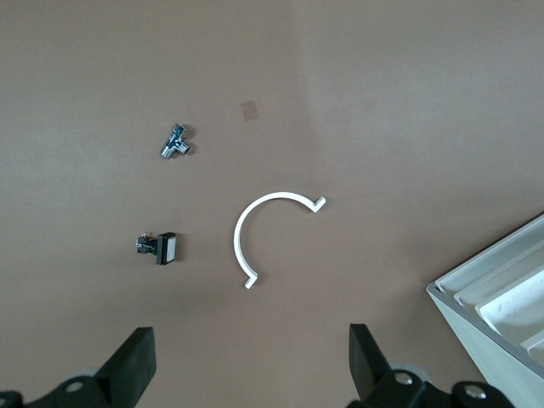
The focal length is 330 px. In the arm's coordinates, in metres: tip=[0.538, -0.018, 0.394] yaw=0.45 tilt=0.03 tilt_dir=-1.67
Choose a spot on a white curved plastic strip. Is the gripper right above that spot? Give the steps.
White curved plastic strip: pixel (316, 206)
Where the gripper would land: (272, 217)
Offset right in the picture ≈ 0.073 m
Offset up in the picture ≈ 0.019 m
Picture right, in the arm's axes = (cos(yaw), sin(yaw)) = (cos(0.45), sin(0.45)) = (0.900, 0.435)
Picture up, in the arm's axes = (-sin(yaw), cos(yaw)) = (-0.435, 0.900)
Move = offset right × picture right + offset up × picture up = 0.073 × (0.900, 0.435) + 0.019 × (-0.435, 0.900) = (0.057, 0.049) m
Goal = tip + move = (0.538, -0.018) + (0.057, 0.049) = (0.595, 0.031) m
Length of the move = √(0.057² + 0.049²) = 0.075 m
Lined up (within 0.02 m)? 0.075 ≥ 0.02, so no
